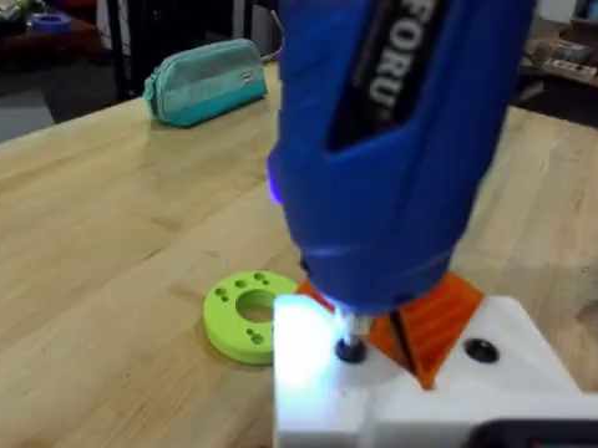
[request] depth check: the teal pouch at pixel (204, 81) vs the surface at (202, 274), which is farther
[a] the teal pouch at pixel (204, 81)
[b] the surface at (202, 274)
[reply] a
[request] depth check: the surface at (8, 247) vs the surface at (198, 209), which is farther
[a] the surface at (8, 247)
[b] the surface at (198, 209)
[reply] b
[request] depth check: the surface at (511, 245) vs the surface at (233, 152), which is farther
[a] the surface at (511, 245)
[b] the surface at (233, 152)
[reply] b
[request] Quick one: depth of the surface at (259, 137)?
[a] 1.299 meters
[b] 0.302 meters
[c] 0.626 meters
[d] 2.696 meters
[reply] c
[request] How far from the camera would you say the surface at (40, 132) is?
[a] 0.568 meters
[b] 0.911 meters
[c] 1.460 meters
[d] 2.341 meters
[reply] a
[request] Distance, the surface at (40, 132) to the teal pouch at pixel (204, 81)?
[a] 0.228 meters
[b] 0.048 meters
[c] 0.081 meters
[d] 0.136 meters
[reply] a
